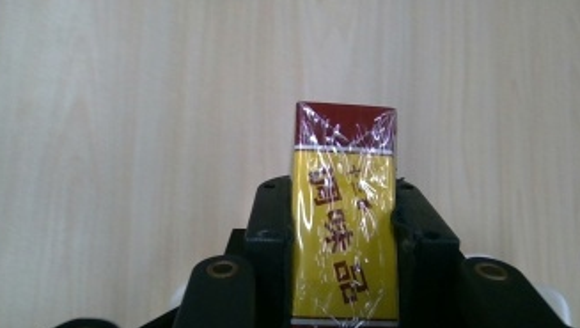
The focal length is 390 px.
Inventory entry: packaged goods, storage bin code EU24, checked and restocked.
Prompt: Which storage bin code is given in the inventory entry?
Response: The storage bin code is EU24.

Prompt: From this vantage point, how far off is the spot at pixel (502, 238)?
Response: About 12.7 inches.

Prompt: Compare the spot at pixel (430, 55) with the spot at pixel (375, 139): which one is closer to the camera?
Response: The spot at pixel (375, 139).

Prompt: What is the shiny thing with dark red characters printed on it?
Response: It is a small box wrapped in clear plastic.

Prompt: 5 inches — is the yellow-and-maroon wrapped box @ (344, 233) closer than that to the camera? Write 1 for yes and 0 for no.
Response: 1

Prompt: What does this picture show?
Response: It shows a plastic-wrapped yellow and maroon box held between the jaws of a black gripper, against a light wood-grain surface.

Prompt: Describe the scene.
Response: A black gripper holds a small yellow and maroon box wrapped in clear plastic, with East Asian characters printed on its side. Behind it is a plain, pale surface with a wood grain.

